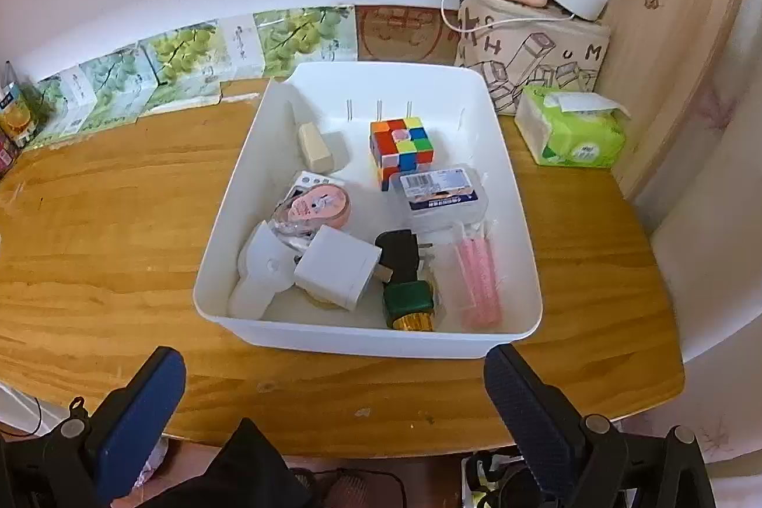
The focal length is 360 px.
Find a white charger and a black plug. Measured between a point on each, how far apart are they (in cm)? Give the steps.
White charger: pixel (338, 267), depth ~ 28.5 cm
Black plug: pixel (398, 256), depth ~ 31.2 cm
Difference in the image plane ~ 5.3 cm
Depth difference = 31.2 - 28.5 = 2.7 cm
Distance = sqrt(difference in the image plane**2 + depth difference**2) = sqrt(5.3**2 + 2.7**2) = 5.9 cm
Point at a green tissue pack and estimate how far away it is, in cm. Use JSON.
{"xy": [573, 133], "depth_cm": 34.1}
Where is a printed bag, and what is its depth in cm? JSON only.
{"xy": [535, 58], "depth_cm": 36.0}
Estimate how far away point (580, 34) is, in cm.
30.9
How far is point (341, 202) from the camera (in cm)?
32.3
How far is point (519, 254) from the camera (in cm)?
25.1
